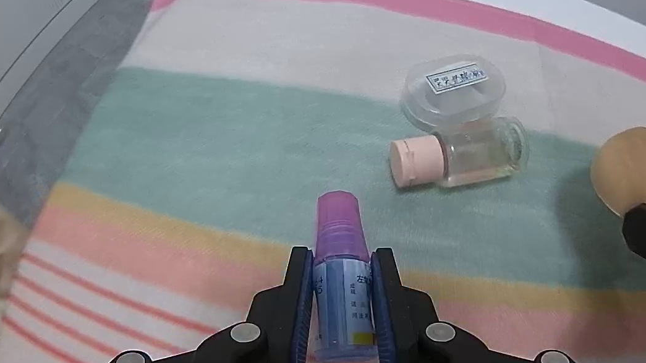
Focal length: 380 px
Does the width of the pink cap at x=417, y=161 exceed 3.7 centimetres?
nope
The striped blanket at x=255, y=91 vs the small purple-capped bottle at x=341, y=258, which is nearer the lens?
small purple-capped bottle
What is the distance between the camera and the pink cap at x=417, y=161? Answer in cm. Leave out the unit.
15.1
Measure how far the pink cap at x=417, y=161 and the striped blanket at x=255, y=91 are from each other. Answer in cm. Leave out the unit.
9.4
